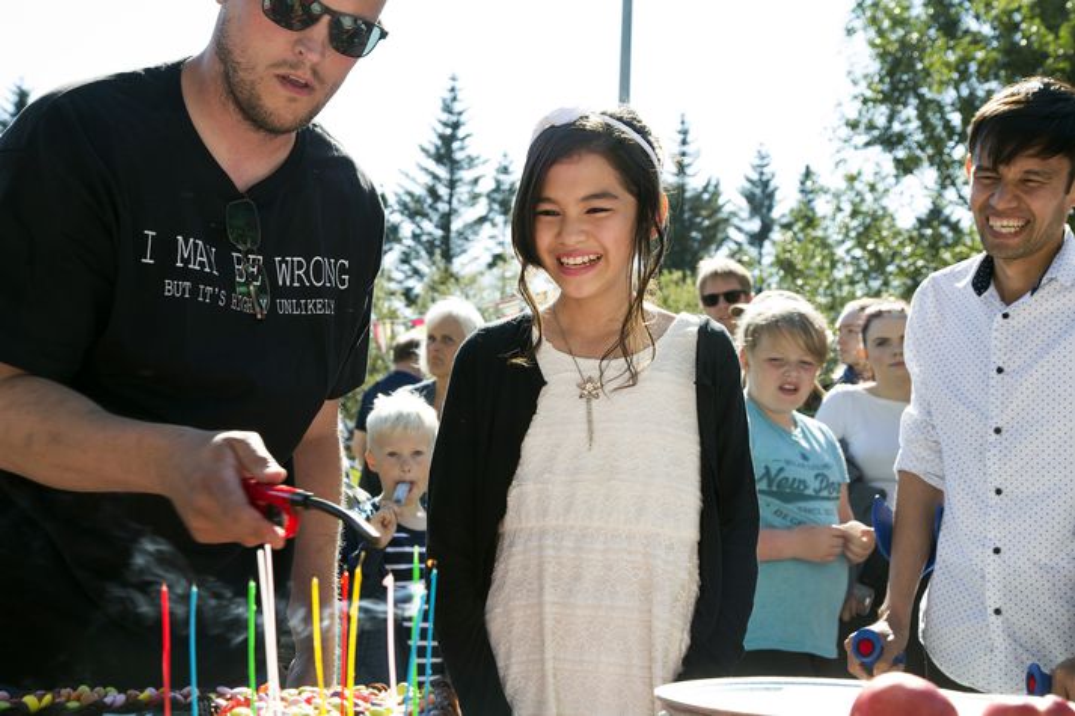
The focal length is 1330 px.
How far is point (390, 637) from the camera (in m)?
1.729
